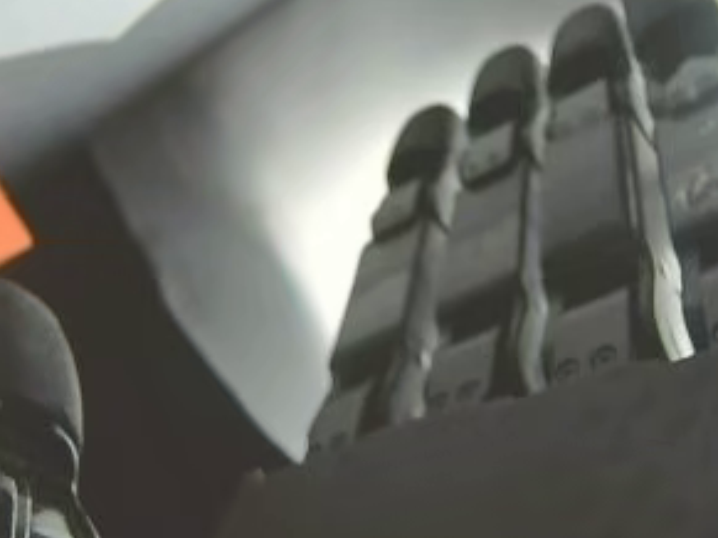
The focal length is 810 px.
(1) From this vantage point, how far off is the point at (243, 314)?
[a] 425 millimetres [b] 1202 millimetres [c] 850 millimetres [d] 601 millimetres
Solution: d
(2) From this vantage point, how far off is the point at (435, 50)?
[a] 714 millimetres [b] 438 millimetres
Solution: b
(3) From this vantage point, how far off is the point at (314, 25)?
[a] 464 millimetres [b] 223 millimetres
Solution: a
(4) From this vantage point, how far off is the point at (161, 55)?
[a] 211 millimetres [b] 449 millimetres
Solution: b
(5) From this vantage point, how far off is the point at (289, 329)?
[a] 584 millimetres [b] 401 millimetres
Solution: a
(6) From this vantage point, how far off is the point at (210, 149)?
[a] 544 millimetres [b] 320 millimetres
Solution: a
